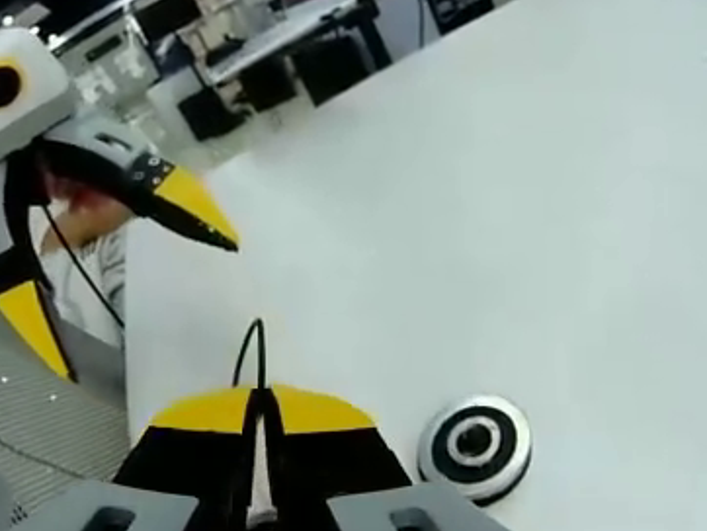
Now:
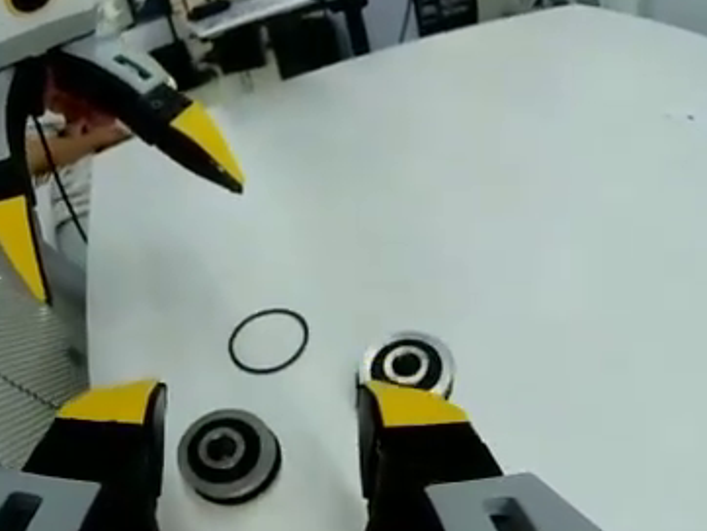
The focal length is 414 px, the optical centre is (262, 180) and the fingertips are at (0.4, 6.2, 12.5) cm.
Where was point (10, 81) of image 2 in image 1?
[4, 174]
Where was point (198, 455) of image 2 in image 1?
out of view
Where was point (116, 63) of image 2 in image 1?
[98, 141]
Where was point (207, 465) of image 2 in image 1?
out of view
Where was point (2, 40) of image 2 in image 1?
out of view
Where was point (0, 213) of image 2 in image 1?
[13, 302]
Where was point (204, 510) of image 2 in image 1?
out of view
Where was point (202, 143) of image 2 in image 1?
[188, 207]
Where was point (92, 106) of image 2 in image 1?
[88, 186]
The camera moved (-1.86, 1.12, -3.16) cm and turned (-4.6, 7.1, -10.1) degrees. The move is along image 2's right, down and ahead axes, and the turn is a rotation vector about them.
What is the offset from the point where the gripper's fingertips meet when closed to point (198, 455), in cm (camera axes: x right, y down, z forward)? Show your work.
Match in image 1: out of view, so can't triangulate
Depth ≈ 14.1 cm
Right of the camera ≈ -2.6 cm
Down from the camera ≈ 11.3 cm
Offset = (right, down, depth) − fingertips = (-2.6, 11.3, 14.1) − (0.4, 6.2, 12.5) = (-3.0, 5.1, 1.6) cm
Between the fingers? no
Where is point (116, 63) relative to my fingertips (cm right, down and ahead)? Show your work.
Match in image 1: (98, 141)
Lens distortion: small
Corrected for the turn = (98, 141) rotated by (4.6, -7.1, 10.1) degrees = (46, 69)
Disparity in x = 46 − 116 = -70 px
Pixels from centre = 46 − 262 = -216 px
Depth = (focal length × move right − pixels from centre × move ahead) / disparity = (414 × (-1.86) − (-216) × (-3.16)) / (-70) = (-770.04 − 682.56) / (-70) = -1452.6 / (-70) = 20.8 cm
Right of the camera ≈ -7.9 cm
Down from the camera ≈ -6.3 cm
Offset = (right, down, depth) − fingertips = (-7.9, -6.3, 20.8) − (0.4, 6.2, 12.5) = (-8.3, -12.5, 8.3) cm
Between the fingers? no
